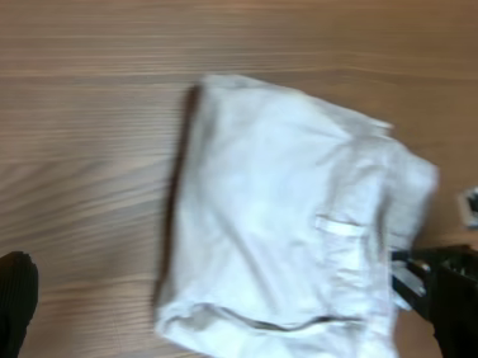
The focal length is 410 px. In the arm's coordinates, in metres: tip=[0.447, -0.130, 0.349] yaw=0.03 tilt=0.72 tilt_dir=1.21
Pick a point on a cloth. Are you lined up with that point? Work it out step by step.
Cloth: pixel (306, 188)
Where the gripper would land if lowered straight down: (124, 227)
Offset right in the picture ~ 0.190 m
Offset up in the picture ~ 0.042 m
Picture right, in the arm's axes = (cos(yaw), sin(yaw)) = (cos(0.03), sin(0.03)) = (1.000, 0.030)
Picture up, in the arm's axes = (-sin(yaw), cos(yaw)) = (-0.030, 1.000)
Move = offset right * picture right + offset up * picture up = 0.190 * (1.000, 0.030) + 0.042 * (-0.030, 1.000) = (0.189, 0.048) m
New position = tip + move = (0.447, -0.130) + (0.189, 0.048) = (0.636, -0.082) m
Length of the move = sqrt(0.189**2 + 0.048**2) = 0.195 m
Lined up (within 0.02 m)? 0.195 >= 0.02, so no
